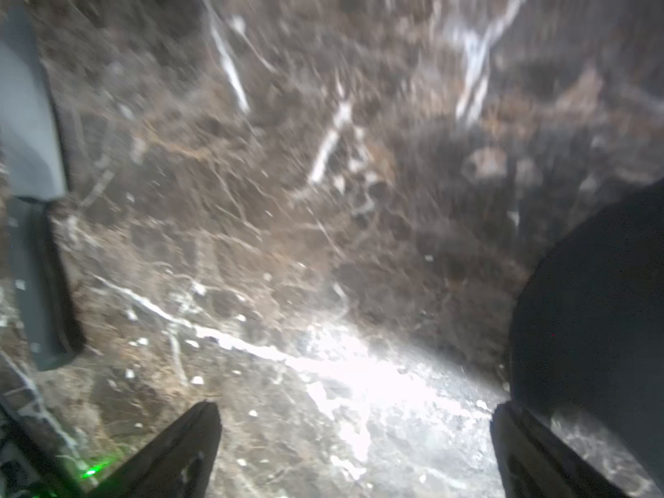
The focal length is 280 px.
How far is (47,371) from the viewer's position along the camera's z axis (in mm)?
233

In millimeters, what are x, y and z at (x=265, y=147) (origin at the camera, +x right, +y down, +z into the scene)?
(-31, -45, 136)

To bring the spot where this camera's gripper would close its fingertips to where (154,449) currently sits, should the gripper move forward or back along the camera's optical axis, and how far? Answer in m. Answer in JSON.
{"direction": "back", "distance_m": 0.018}

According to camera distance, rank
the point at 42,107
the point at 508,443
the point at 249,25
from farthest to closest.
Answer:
the point at 42,107 → the point at 249,25 → the point at 508,443

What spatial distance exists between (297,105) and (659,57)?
0.411ft

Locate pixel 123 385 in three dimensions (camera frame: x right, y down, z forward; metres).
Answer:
(-0.140, 0.086, 0.199)

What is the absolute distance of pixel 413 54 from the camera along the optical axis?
0.11m

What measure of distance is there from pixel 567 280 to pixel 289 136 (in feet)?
0.41

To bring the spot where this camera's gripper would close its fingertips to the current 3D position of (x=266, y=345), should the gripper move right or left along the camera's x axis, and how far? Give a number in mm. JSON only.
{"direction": "left", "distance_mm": 42}

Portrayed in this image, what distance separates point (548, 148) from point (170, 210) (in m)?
0.18

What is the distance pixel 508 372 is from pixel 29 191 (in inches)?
12.18

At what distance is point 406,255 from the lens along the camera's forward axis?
0.12 metres

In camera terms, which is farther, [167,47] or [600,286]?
[167,47]

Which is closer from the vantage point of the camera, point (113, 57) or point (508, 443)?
point (508, 443)

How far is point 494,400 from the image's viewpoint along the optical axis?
0.11 m

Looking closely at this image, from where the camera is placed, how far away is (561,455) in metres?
0.06

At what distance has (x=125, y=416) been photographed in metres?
0.20

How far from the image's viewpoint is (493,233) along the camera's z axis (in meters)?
0.10

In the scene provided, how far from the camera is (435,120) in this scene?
10.6 centimetres

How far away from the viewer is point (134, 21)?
6.13 inches

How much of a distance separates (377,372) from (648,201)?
0.12m

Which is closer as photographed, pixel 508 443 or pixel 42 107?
pixel 508 443

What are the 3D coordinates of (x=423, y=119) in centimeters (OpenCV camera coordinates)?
(3.6, -4.7, 10.8)

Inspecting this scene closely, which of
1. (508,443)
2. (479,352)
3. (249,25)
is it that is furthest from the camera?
(249,25)

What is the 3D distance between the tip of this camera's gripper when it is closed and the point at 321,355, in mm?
46

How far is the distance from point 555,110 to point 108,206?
0.764ft

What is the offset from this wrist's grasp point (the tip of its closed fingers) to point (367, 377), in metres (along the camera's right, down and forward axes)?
(0.010, 0.004, 0.036)
